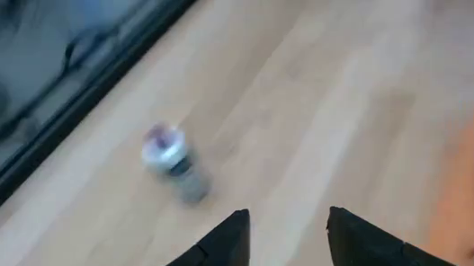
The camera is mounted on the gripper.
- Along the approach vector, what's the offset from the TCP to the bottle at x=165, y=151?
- around 121 millimetres
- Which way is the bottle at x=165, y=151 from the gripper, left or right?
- left
